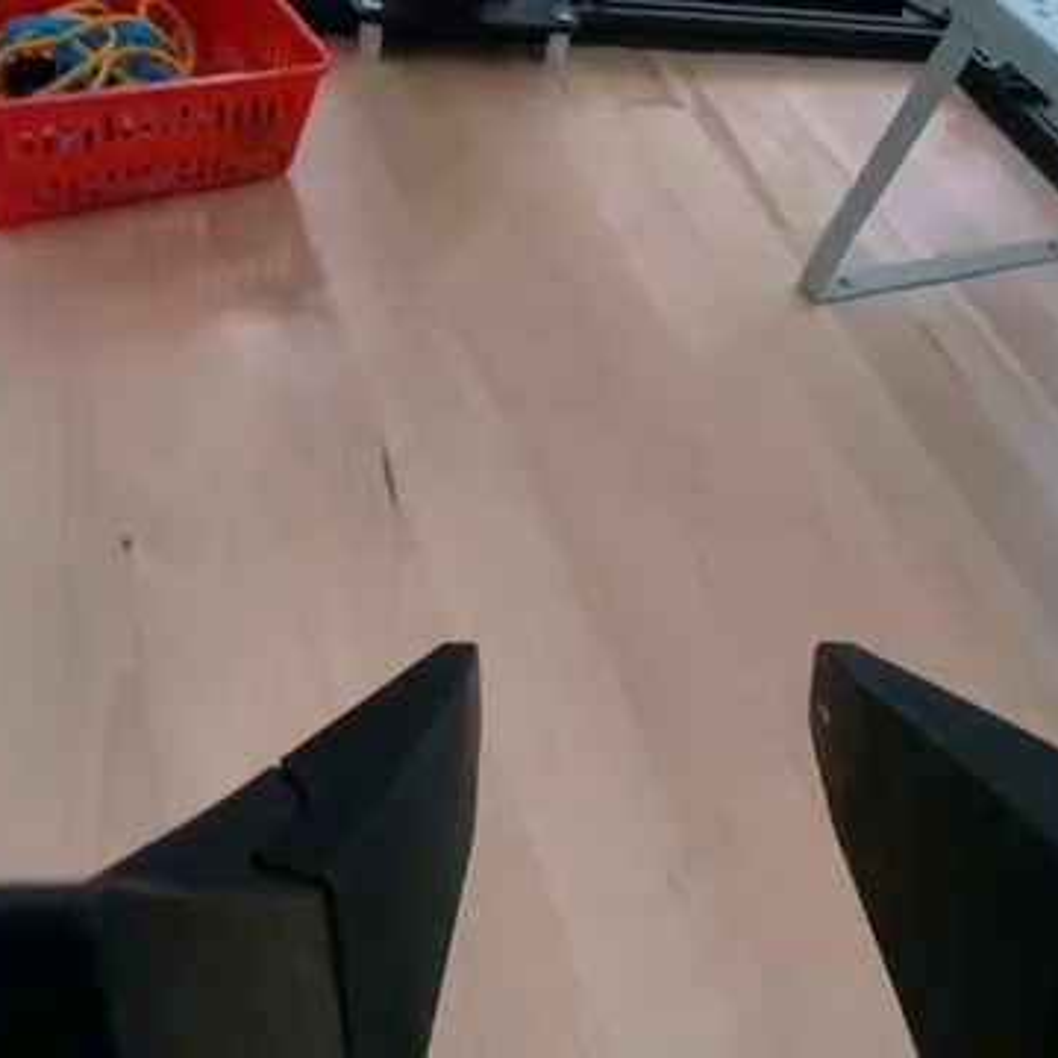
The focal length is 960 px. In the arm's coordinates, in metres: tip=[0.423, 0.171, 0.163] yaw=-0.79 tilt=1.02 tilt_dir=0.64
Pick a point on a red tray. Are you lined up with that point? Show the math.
Red tray: pixel (104, 145)
Where the gripper would land if lowered straight down: (459, 998)
Error right in the picture ≈ -0.158 m
Error up in the picture ≈ 0.274 m
Picture right, in the arm's axes = (cos(yaw), sin(yaw)) = (cos(-0.79), sin(-0.79)) = (0.704, -0.710)
Picture up, in the arm's axes = (-sin(yaw), cos(yaw)) = (0.710, 0.704)
Move = error right × picture right + error up × picture up = -0.158 × (0.704, -0.710) + 0.274 × (0.710, 0.704) = (0.083, 0.305) m
Goal = tip + move = (0.423, 0.171) + (0.083, 0.305) = (0.506, 0.476) m
Length of the move = √(0.083² + 0.305²) = 0.316 m
Lined up (within 0.02 m)? 0.316 ≥ 0.02, so no
